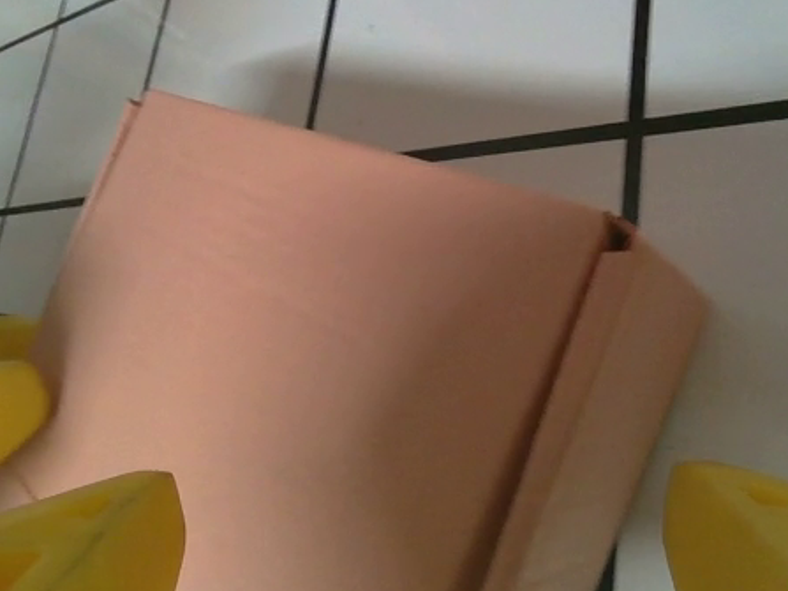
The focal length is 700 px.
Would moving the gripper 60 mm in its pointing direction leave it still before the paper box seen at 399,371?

No.

